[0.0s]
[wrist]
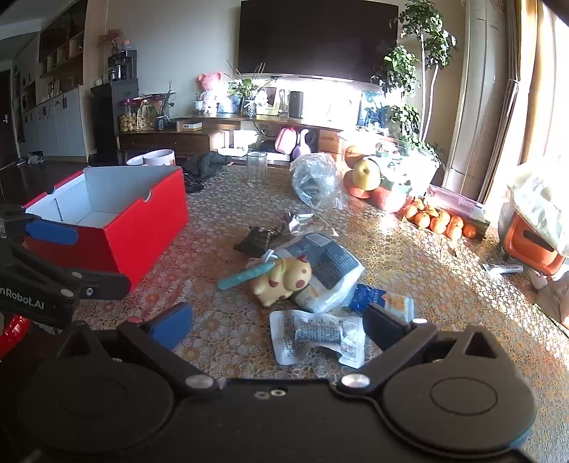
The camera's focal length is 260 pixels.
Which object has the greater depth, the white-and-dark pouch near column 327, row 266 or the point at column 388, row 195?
point at column 388, row 195
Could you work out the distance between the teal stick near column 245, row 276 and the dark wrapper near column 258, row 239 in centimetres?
10.0
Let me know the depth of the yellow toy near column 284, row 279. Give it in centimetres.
30.8
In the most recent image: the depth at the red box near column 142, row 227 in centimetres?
33.9
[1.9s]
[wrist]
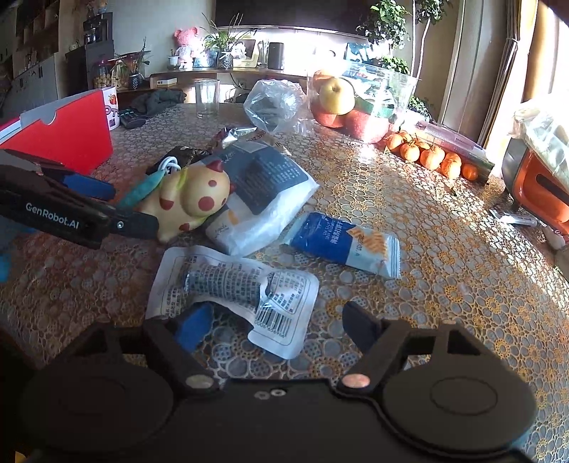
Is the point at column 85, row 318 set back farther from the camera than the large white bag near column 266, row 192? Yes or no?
no
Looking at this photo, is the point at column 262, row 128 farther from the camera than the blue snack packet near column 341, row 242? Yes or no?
yes
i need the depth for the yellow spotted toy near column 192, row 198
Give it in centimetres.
18.4
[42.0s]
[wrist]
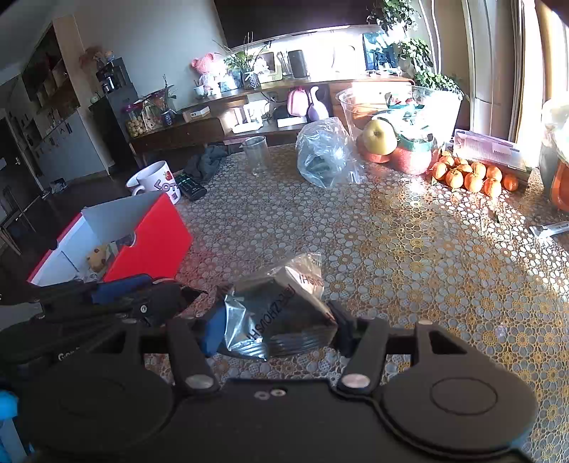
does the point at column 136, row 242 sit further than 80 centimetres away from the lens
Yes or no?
no
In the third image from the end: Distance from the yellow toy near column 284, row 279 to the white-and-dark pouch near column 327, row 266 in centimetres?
6.1
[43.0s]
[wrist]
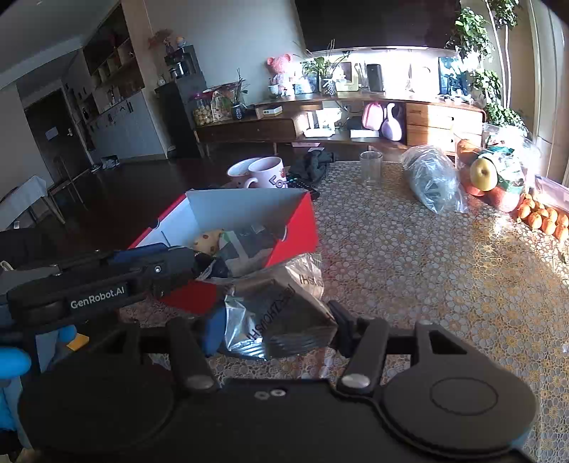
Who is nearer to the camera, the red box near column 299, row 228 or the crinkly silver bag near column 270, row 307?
crinkly silver bag
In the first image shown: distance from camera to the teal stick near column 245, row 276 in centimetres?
31.7
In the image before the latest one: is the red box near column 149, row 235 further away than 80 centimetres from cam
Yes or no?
no
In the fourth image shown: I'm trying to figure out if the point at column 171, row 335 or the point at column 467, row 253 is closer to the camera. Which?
point at column 171, row 335
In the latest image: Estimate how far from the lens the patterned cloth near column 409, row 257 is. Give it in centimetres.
41.2
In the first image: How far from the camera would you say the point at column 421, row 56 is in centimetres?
123.3
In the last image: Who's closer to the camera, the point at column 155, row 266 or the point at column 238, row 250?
point at column 155, row 266
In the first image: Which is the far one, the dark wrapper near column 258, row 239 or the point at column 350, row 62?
point at column 350, row 62
